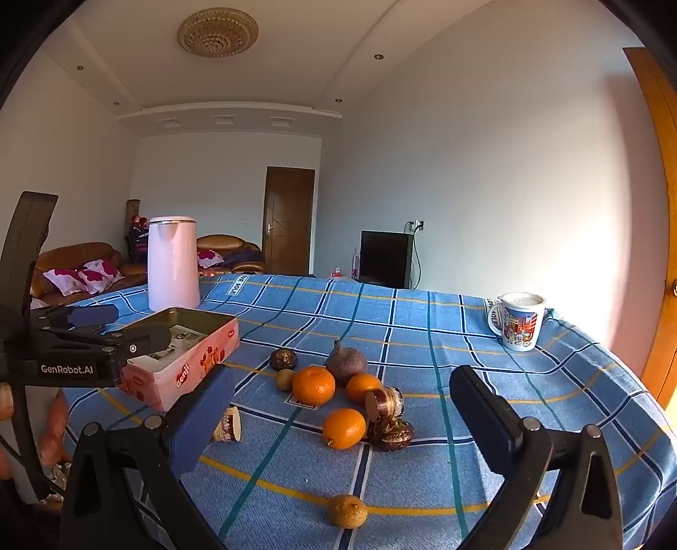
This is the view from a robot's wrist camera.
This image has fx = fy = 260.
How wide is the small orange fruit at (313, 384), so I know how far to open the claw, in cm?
4.6 centimetres
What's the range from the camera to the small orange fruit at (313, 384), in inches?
10.1 inches
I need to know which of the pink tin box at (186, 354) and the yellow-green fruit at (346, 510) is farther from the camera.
the pink tin box
